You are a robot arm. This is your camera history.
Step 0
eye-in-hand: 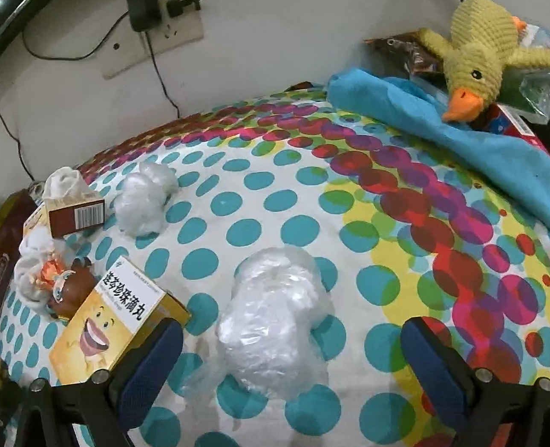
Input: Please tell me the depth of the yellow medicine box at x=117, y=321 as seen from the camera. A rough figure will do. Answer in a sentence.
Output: It's roughly 107 mm from the lens.
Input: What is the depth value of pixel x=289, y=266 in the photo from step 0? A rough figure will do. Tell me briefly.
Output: Looks like 107 mm.
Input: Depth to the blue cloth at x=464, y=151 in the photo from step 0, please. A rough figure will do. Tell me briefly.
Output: Looks like 154 mm.
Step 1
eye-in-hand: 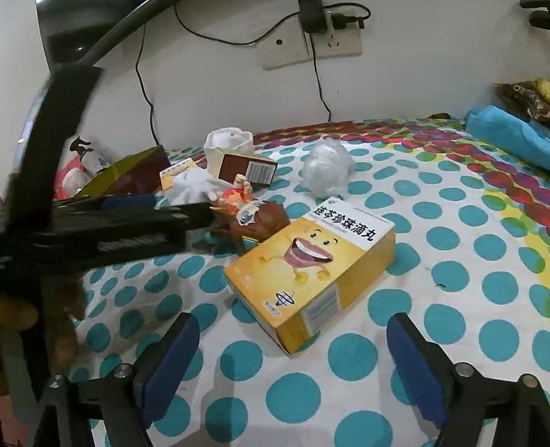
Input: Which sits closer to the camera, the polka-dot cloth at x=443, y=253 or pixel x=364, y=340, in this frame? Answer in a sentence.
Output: The closer one is pixel x=364, y=340.
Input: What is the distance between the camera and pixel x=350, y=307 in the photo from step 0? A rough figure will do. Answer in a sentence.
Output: I'd say 121 mm.
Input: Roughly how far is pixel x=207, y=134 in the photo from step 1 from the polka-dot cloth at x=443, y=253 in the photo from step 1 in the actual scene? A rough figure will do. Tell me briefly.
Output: ~497 mm
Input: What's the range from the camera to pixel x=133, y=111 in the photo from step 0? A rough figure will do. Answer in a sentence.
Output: It's about 357 mm away.
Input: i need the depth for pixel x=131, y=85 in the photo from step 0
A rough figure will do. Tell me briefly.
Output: Looks like 324 mm.
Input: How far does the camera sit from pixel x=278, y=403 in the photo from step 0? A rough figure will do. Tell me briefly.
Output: Roughly 96 mm.
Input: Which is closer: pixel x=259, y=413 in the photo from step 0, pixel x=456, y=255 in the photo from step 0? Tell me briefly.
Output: Pixel x=259, y=413 in the photo from step 0, it seems.
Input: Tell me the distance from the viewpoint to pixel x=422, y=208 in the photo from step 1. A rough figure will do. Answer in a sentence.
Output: I'd say 181 mm.
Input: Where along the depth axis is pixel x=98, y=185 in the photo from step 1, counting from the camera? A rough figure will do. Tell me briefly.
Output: Somewhere near 418 mm.
